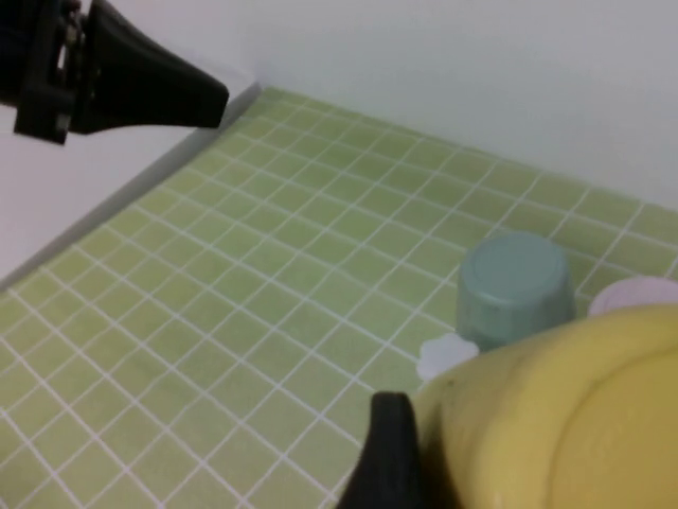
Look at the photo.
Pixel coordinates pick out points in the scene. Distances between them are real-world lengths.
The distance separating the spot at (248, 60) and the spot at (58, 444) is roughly 59.7 cm.
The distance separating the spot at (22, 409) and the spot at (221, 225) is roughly 26.9 cm.
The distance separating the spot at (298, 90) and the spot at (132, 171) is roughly 24.7 cm.
